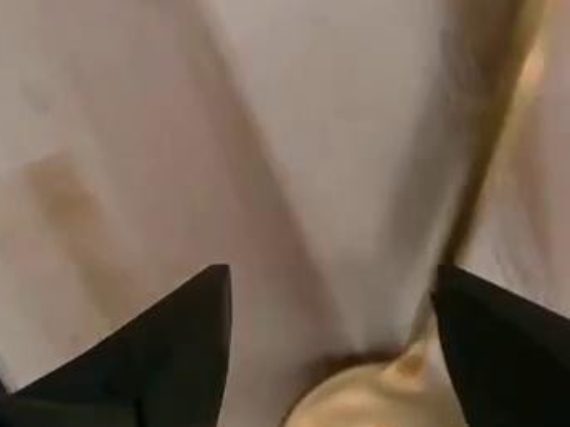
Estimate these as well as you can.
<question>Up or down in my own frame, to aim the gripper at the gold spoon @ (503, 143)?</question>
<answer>up</answer>
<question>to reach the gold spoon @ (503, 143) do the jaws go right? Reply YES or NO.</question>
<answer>YES</answer>
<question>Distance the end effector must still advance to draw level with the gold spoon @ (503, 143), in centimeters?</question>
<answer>roughly 0.9 cm</answer>
